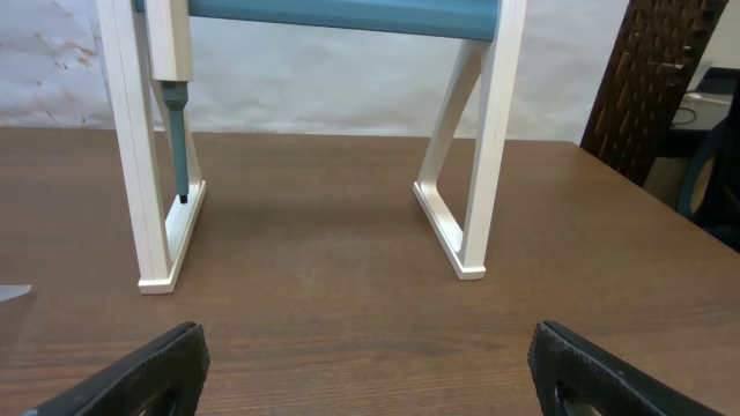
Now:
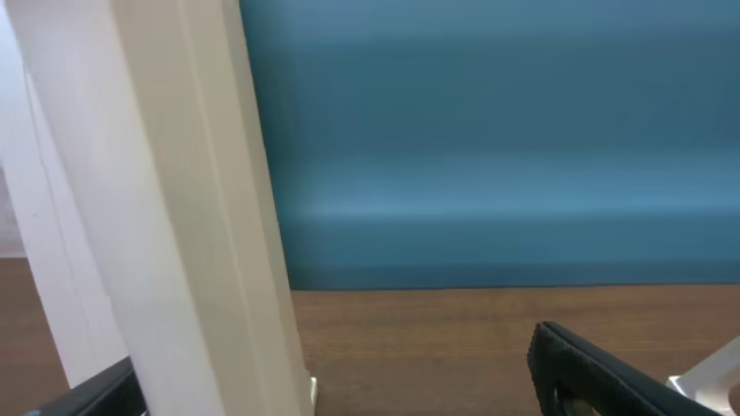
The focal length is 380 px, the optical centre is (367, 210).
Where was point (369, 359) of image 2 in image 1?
[246, 179]
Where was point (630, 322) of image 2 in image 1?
[414, 170]
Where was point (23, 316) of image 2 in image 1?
out of view
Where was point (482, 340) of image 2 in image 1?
[322, 174]
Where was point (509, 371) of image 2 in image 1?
[335, 185]
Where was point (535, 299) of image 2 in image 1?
[362, 159]
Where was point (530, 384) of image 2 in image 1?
[345, 190]
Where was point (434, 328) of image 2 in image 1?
[292, 168]
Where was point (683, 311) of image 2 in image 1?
[446, 167]
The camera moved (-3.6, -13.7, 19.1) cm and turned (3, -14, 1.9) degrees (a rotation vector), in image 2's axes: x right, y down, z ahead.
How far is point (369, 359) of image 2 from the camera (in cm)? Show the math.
Same point in image 1: (246, 179)
Lens distortion: small
Corrected for the turn = (246, 179) rotated by (-3, 14, -1.9) degrees = (342, 202)
Shift in y = 202 - 359 = -157 px
Pixels from centre = 202 - 210 = -8 px
Depth = (focal length * move down - pixels from centre * move ahead) / shift = (380 * (-13.7) - (-8) * 19.1) / (-157) = (-5206 - (-152.8)) / (-157) = -5053.2 / (-157) = 32.2 cm
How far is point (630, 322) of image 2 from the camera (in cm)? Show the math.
Same point in image 1: (414, 170)
Lens distortion: small
Corrected for the turn = (414, 170) rotated by (-3, 14, -1.9) degrees = (512, 185)
Shift in y = 185 - 322 = -137 px
Pixels from centre = 185 - 210 = -25 px
Depth = (focal length * move down - pixels from centre * move ahead) / shift = (380 * (-13.7) - (-25) * 19.1) / (-137) = (-5206 - (-477.5)) / (-137) = -4728.5 / (-137) = 34.5 cm
